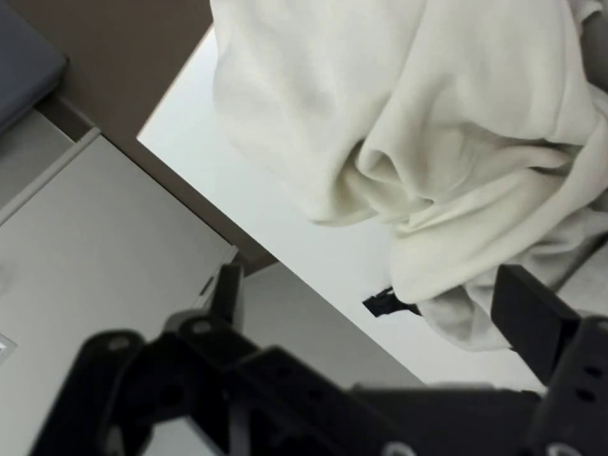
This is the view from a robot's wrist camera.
- Which is at a greater distance from the camera, the point at (57, 167) or the point at (313, 23)?
- The point at (57, 167)
- Find the depth of the point at (593, 19). A rough figure will do.
- Around 0.3 m
- camera to the point at (96, 68) longer than camera to the point at (145, 171)? Answer yes or no.
- No
- Estimate how far from the lens the point at (154, 297) is. A rough figure will do.
- Around 2.2 m
- What's the depth to the point at (63, 285)? A rough figure will do.
- Around 2.0 m
